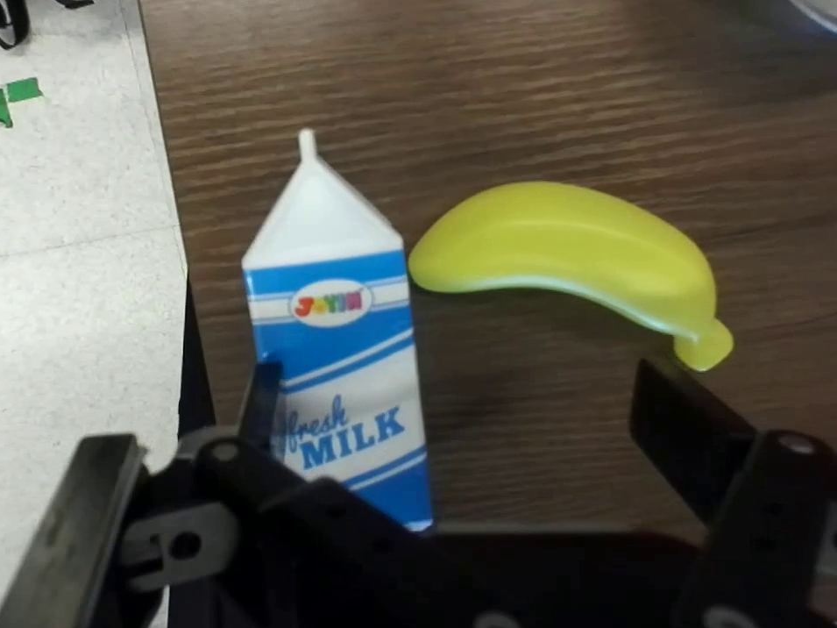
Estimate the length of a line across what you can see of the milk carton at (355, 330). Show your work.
Real size ≈ 3.9 cm
Edges: (254, 343), (412, 324)
Size in the image = √((412 - 254)² + (343 - 324)²) = 159 px
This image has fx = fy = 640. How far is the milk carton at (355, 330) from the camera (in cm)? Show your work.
Depth = focal length · real size / size in the image = 640 · 3.9 / 159 = 15.7 cm
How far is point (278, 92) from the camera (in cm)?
18.6
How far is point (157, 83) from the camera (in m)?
0.184
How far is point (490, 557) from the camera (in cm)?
9.1
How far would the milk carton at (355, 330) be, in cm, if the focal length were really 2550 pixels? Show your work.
Depth = focal length · real size / size in the image = 2550 · 3.9 / 159 = 62.5 cm
